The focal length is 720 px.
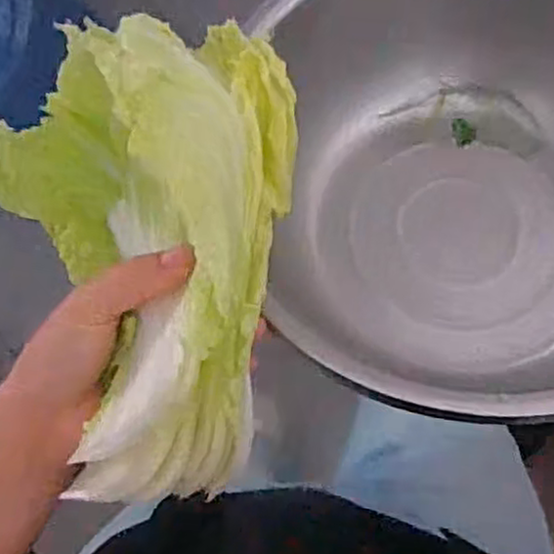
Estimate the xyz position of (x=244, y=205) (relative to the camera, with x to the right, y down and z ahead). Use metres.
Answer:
(-0.013, -0.029, 0.296)

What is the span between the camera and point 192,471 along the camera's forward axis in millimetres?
298

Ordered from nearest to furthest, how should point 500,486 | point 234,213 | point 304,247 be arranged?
point 234,213, point 304,247, point 500,486

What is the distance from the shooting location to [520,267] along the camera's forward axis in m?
0.44

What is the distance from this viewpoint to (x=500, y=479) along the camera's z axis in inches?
21.74

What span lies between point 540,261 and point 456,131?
109mm

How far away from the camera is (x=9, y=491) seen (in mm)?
307

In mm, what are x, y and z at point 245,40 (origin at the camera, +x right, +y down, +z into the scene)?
(-13, -97, 299)

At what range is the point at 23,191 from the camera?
0.33m

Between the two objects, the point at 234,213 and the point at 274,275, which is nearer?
the point at 234,213

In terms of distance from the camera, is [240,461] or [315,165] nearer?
[240,461]

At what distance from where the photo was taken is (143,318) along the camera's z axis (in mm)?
312

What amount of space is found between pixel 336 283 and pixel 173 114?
0.20 meters

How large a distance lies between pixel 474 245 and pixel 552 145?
89mm

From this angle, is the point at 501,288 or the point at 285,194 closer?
the point at 285,194

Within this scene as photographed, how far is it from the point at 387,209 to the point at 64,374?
0.24 meters

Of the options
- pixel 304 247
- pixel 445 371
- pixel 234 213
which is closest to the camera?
pixel 234 213

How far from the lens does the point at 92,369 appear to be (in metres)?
0.32

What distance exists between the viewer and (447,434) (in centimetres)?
59.7

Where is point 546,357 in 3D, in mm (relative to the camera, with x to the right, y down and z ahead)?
(151, 45, 396)

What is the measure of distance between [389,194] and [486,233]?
0.07 m

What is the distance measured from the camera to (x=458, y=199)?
0.47m
